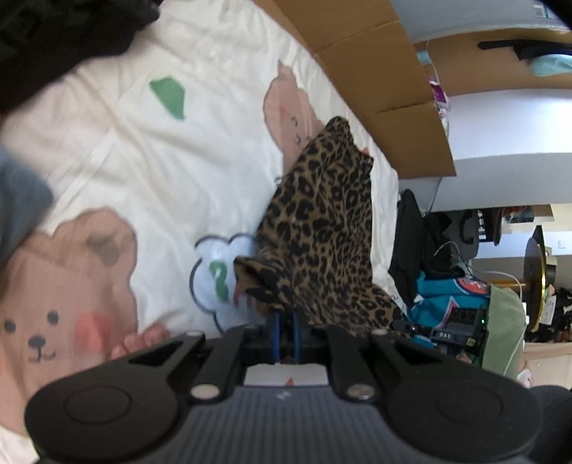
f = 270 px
Question: In terms of depth, which comes first from the camera: point 233,117 or point 75,233?
Answer: point 75,233

Question: Estimate depth: point 202,130. Answer in centimetres. No need to be exact.
Answer: 25 cm

Question: Determine whether point 409,303 is located at a distance greater than 150 cm from the camera.
Answer: no

Question: If I'm looking through this camera, how far away is point 130,228 (centimetres)? No need to be exact.
Answer: 19 cm

Question: Measure how far point 233,117 and point 251,34 are from each other. Answer in centimetres. No need to be exact.
Answer: 18 cm

Question: How far is point 223,71 from me, looking through this camera (centimetres)? No need to be exact.
Answer: 27 cm

Question: From the camera, how far is point 251,34 (centimetres)? No need to be exact.
Answer: 30 cm

Question: Distance between point 202,130 and point 75,233 please
Answer in centimetres. No need to be exact.
Answer: 17 cm

